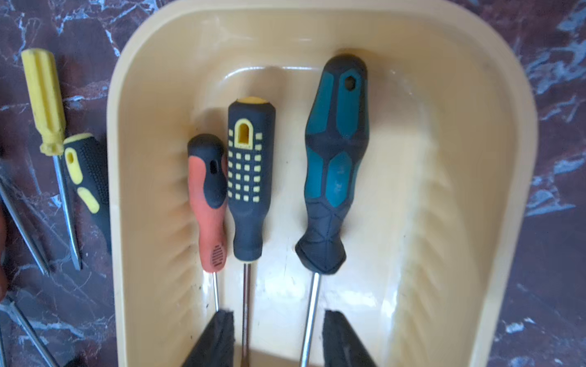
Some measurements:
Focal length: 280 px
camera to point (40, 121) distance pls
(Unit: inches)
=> 7.1 inches
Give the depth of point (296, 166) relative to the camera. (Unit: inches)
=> 6.8 inches
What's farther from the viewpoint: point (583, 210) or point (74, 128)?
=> point (74, 128)
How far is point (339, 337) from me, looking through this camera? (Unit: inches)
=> 3.3 inches
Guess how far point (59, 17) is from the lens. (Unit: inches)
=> 7.0 inches
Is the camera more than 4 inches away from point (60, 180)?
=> yep
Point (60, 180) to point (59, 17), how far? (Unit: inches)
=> 4.3 inches
